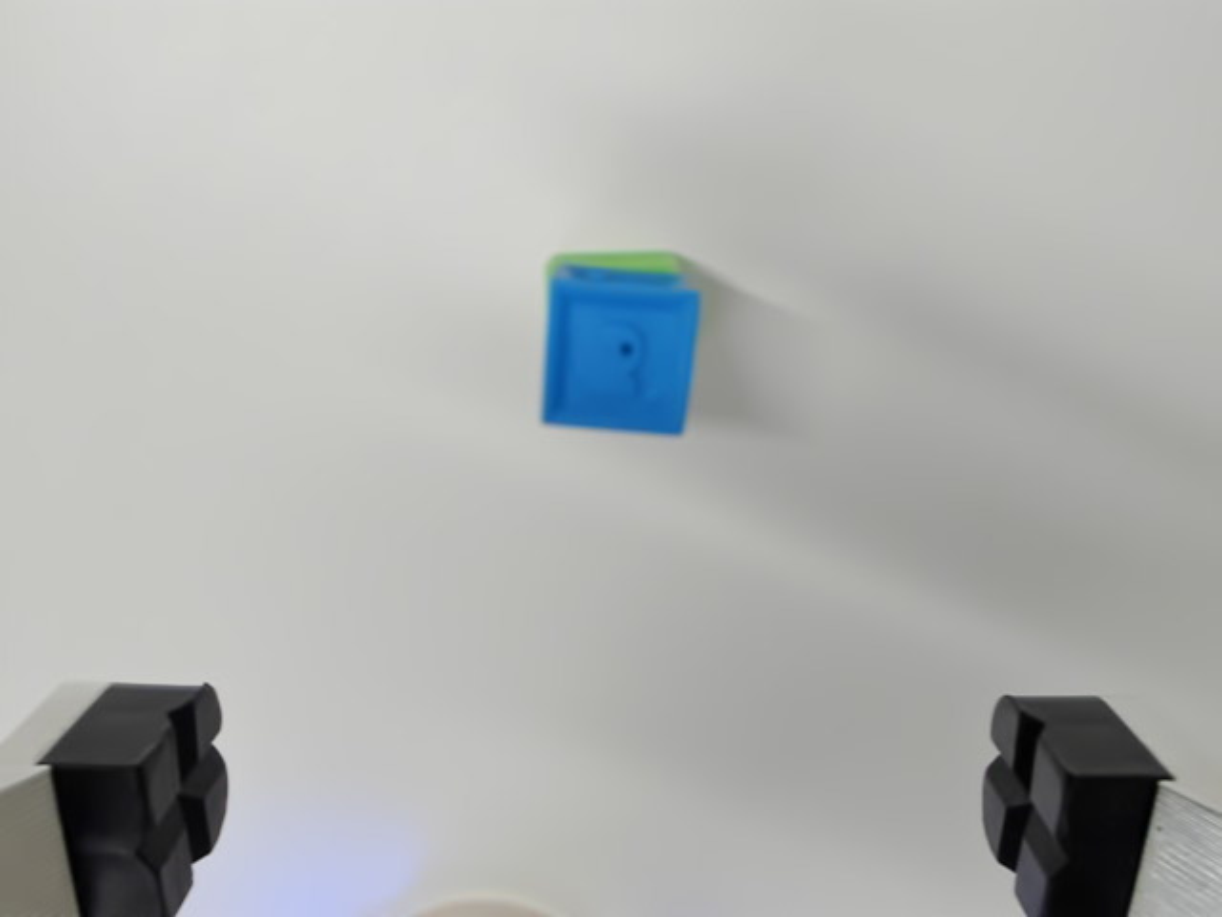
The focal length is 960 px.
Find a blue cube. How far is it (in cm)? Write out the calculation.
Pixel: (621, 329)
Opposite edges: (548, 340), (693, 354)
Size in the image = √((693 - 548)² + (354 - 340)²) = 146 px
Actual size ≈ 5.2 cm
Distance from the camera = focal length × actual size / size in the image = 960 × 5.2 / 146 = 34.2 cm
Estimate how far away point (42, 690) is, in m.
0.499
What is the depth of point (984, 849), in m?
0.527
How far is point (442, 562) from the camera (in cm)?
48.0
